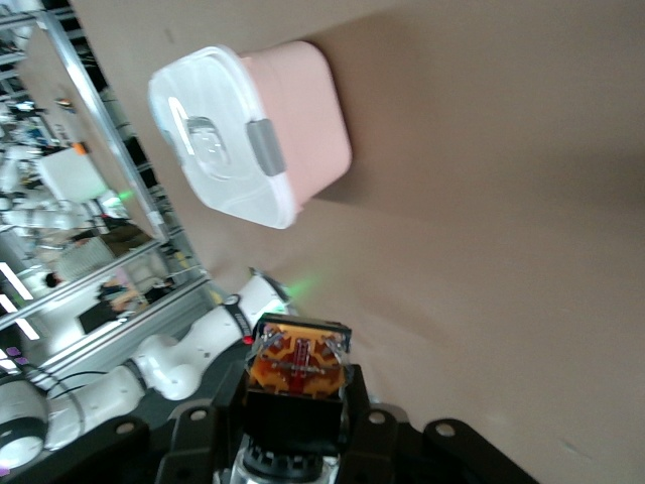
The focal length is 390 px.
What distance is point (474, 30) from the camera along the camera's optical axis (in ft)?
1.19

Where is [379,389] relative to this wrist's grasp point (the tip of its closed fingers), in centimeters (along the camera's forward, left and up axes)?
(78.1, -14.3, -29.5)

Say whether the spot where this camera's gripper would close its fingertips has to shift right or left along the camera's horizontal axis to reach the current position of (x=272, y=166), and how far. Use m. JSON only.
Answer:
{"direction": "left", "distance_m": 0.051}

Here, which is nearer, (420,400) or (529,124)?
(529,124)

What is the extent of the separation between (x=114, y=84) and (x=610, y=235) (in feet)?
4.97

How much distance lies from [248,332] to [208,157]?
2.126 ft

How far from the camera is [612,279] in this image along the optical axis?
38.1 centimetres

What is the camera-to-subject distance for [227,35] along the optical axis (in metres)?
0.68

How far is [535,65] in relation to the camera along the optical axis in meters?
0.34

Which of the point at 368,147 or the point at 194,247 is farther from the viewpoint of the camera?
the point at 194,247

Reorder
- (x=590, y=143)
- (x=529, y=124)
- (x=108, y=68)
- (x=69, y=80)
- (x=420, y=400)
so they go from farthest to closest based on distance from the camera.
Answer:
(x=69, y=80) > (x=108, y=68) > (x=420, y=400) > (x=529, y=124) > (x=590, y=143)

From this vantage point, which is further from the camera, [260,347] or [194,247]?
[194,247]

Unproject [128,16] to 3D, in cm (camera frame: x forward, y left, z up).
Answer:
(96.4, 49.1, 56.7)

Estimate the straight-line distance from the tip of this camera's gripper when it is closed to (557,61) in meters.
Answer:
0.34

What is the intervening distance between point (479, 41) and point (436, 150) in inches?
5.04

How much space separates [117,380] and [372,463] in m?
1.09

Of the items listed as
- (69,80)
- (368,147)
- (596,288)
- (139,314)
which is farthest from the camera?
(69,80)

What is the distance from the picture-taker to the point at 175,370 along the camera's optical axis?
997mm

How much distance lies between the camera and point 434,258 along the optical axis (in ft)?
1.84

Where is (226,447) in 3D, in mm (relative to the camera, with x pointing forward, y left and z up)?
(123, 31, -65)

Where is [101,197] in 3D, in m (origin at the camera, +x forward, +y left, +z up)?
(2.734, 1.580, 0.329)

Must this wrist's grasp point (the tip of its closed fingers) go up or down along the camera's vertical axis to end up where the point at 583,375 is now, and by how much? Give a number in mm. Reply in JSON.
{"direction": "down", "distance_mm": 99}

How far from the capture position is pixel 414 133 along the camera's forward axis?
0.47m

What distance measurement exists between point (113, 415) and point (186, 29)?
915 mm

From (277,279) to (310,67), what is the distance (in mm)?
690

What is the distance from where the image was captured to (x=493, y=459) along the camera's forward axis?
3.79 inches

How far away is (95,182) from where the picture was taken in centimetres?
270.3
